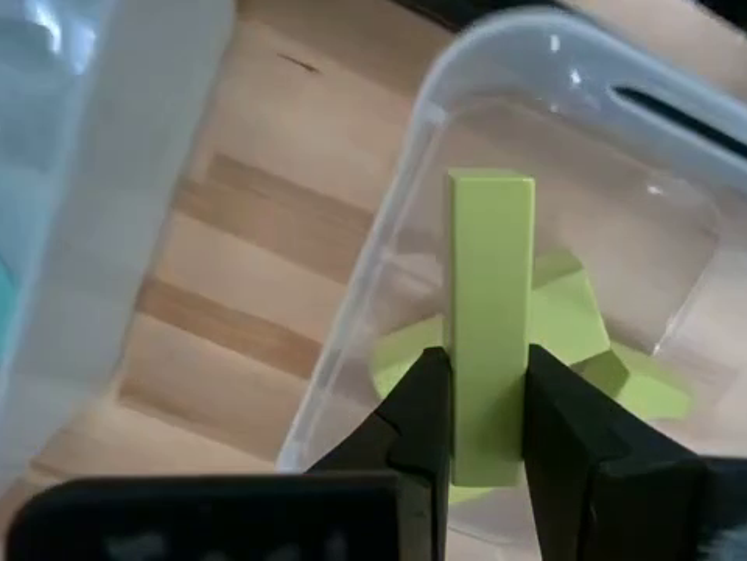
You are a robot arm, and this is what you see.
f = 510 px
### What's the span of the yellow-green bar at [490, 195] along its longest direction? A rough figure will do.
About 0.06 m

### Determine whether the yellow-green bar at [490, 195] is narrower than 0.033 m. (yes/no)
Yes

### How far does the camera sit from the yellow-green bar at [490, 195]? A rough figure will do.
About 0.08 m

